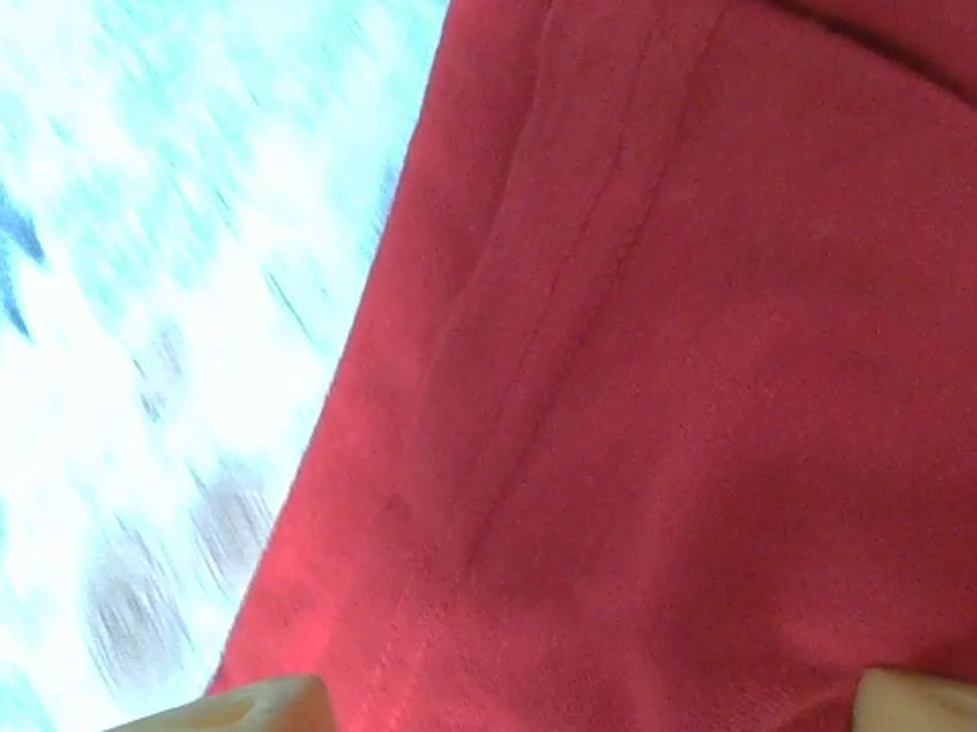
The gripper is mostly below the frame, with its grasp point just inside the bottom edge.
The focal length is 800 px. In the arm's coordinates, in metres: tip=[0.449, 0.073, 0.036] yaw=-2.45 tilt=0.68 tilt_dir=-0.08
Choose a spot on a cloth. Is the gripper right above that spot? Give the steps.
Cloth: pixel (786, 326)
Going straight down, the gripper lands at: (640, 680)
Gap right in the picture ≈ 0.020 m
Gap up in the picture ≈ 0.044 m
Picture right, in the arm's axes = (cos(yaw), sin(yaw)) = (cos(-2.45), sin(-2.45)) = (-0.770, -0.638)
Picture up, in the arm's axes = (-sin(yaw), cos(yaw)) = (0.638, -0.770)
Move = gap right · picture right + gap up · picture up = 0.020 · (-0.770, -0.638) + 0.044 · (0.638, -0.770) = (0.013, -0.047) m
Target = tip + move = (0.449, 0.073) + (0.013, -0.047) = (0.462, 0.026) m
Length of the move = √(0.013² + (-0.047)²) = 0.049 m
Lined up (within 0.02 m)? 0.049 ≥ 0.02, so no
